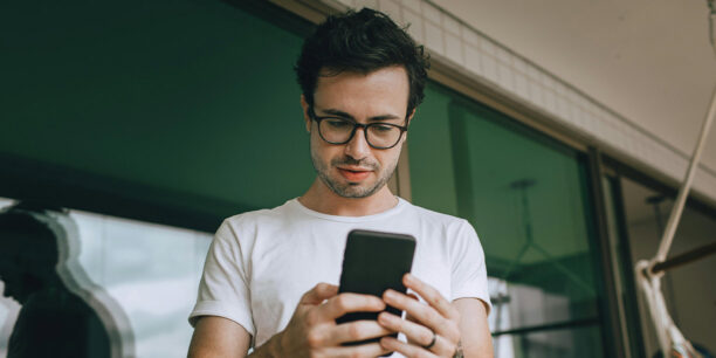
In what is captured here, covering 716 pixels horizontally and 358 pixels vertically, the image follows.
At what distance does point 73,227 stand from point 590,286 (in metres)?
2.06

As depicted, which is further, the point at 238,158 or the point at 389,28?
the point at 238,158

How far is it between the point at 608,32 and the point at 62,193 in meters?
1.89

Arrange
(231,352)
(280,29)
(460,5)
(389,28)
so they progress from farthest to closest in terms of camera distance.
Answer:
(460,5) → (280,29) → (389,28) → (231,352)

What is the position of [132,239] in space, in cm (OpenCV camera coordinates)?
(-46, 12, 118)

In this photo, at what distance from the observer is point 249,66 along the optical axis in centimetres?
144

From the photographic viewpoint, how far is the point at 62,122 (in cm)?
108

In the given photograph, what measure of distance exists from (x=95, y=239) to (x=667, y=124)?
2.81 metres

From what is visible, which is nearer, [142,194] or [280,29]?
[142,194]

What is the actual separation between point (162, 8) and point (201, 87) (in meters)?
0.19

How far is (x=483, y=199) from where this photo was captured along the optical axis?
6.64 ft

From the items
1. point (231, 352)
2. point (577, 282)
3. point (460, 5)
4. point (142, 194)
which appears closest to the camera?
point (231, 352)

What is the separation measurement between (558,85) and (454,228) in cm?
175

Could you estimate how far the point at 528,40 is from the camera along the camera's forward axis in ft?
7.11

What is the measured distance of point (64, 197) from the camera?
1063 millimetres

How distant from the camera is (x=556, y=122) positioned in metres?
2.42

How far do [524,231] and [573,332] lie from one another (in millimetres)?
470

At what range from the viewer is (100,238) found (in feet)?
3.66

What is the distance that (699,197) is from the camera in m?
3.44

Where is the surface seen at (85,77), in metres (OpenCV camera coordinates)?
(-0.53, -0.20, 1.12)

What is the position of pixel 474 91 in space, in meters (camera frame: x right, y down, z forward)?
(0.42, -0.31, 2.08)

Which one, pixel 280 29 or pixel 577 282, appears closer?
pixel 280 29

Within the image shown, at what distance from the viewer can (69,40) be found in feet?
3.65
